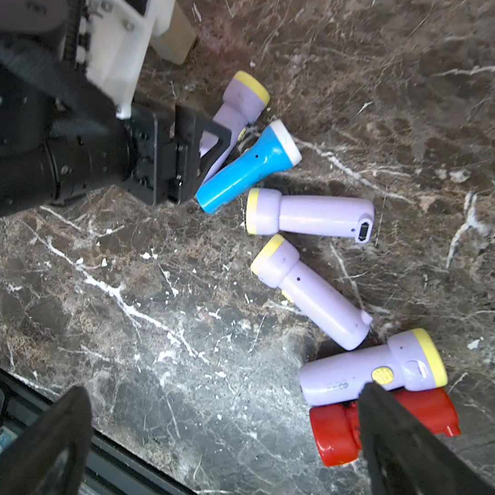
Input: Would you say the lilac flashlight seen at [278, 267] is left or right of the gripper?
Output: right
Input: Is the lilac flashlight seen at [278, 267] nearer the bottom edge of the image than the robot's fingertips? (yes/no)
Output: no
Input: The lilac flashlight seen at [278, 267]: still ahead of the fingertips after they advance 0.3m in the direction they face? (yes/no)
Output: no
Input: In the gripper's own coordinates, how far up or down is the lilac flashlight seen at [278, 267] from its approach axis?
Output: down: 0.073m
